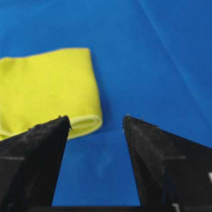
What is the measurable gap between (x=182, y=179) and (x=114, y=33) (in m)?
0.435

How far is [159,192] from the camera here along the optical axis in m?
0.115

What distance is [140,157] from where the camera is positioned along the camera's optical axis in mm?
128

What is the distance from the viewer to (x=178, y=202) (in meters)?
0.077

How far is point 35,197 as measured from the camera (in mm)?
115

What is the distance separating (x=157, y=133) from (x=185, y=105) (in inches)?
11.67

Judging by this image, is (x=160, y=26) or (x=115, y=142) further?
(x=160, y=26)

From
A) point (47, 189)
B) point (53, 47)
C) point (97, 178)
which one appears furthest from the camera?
point (53, 47)

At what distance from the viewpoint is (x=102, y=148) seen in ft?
1.196

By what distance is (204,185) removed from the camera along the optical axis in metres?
0.077

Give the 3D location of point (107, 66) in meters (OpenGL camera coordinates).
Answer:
(0.002, 0.061, -0.447)

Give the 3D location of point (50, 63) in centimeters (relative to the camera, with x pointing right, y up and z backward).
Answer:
(-8.5, 6.4, -43.4)

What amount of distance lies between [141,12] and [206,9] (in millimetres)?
116

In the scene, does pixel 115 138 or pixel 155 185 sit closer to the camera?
pixel 155 185

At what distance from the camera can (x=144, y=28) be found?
0.494 metres

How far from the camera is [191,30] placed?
1.598ft

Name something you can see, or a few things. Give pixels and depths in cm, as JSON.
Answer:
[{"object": "towel", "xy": [97, 118], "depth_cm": 36.0}]

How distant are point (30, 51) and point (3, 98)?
111 mm
